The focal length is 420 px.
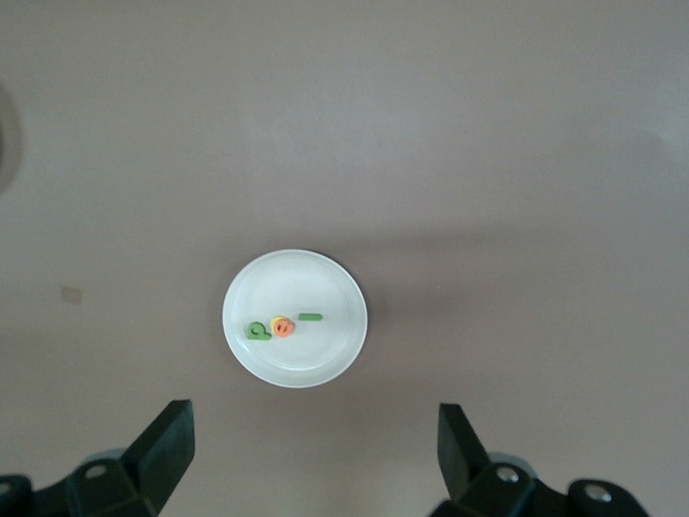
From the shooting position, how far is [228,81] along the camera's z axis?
0.538 metres

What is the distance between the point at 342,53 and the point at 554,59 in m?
0.269

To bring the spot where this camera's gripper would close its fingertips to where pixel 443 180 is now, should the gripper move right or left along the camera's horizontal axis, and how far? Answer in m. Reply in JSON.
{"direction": "right", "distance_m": 0.138}

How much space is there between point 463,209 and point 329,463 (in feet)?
1.408

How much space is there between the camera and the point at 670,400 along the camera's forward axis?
1.979 feet

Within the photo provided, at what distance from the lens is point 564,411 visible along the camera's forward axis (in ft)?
2.003

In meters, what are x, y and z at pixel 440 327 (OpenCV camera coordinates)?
(0.133, 0.096, 0.592)

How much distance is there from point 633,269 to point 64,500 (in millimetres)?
662

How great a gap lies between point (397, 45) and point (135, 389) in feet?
2.006

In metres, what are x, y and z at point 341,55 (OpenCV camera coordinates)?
(-0.007, -0.261, 0.529)

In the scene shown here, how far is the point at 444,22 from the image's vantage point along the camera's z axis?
0.519 m

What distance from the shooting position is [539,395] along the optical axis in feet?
1.992

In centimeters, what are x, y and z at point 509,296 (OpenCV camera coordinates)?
(22.7, 5.1, 58.2)

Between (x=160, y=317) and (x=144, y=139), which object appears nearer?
(x=144, y=139)

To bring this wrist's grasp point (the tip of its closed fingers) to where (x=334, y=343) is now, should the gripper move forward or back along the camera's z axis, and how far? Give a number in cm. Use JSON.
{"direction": "forward", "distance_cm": 43.0}

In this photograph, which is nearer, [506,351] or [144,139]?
[144,139]

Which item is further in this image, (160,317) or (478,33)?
(160,317)

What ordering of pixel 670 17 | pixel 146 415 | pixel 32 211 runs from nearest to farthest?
pixel 670 17
pixel 32 211
pixel 146 415

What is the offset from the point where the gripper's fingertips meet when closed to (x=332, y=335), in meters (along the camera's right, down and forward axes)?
(-0.011, 0.047, 0.428)

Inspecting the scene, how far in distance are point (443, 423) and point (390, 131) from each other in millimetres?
462

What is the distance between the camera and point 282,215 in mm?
569

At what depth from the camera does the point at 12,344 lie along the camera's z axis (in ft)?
2.014

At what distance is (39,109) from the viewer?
550mm

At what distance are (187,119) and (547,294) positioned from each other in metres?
0.545

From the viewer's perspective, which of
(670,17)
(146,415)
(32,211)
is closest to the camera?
(670,17)

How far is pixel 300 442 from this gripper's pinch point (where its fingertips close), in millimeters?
519

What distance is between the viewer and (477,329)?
1.940 ft
